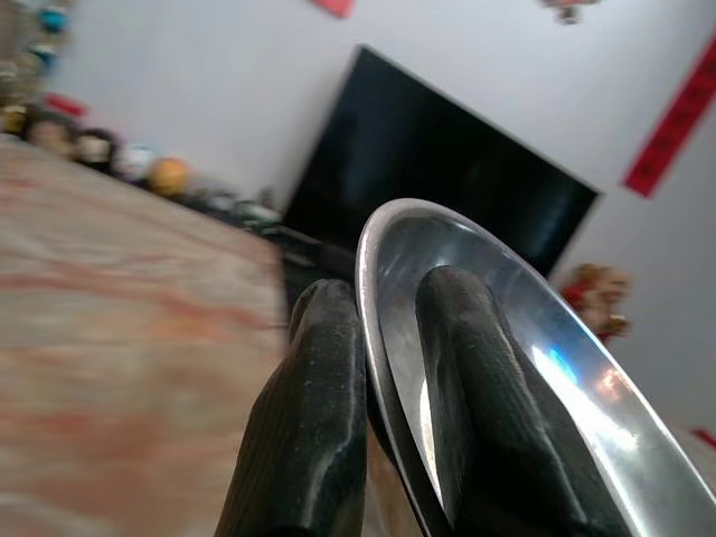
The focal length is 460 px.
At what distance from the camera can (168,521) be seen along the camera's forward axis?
0.868 ft

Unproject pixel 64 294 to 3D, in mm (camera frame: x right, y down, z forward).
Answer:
(-274, 26, 413)

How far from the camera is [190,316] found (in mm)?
477

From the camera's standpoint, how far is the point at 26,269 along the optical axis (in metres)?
0.422

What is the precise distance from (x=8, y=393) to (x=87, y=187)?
0.610 m

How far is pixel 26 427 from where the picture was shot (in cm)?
27.8

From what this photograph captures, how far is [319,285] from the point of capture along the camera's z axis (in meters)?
0.098

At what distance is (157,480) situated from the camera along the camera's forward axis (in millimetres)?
286

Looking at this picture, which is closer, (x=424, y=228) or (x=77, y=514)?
(x=424, y=228)

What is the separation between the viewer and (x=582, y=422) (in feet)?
0.657

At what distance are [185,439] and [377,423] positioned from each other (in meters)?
0.301

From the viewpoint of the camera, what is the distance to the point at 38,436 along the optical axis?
0.908 ft

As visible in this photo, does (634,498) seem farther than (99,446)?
No

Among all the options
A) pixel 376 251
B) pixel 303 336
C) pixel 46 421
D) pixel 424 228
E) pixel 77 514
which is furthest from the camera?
pixel 46 421

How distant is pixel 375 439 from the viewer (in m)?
0.074

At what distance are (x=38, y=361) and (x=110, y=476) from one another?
0.381 ft

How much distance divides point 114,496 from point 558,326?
266 mm

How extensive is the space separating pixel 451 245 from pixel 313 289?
9.5 centimetres

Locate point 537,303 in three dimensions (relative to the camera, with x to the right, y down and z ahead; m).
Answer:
(0.082, 0.017, 0.210)

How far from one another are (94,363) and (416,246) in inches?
12.25

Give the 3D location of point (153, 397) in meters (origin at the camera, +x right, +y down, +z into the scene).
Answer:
(-0.162, 0.102, 0.350)

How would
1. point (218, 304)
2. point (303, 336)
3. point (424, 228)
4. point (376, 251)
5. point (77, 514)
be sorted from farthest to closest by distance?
point (218, 304) > point (77, 514) > point (424, 228) > point (376, 251) > point (303, 336)

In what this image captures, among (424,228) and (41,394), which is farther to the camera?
(41,394)
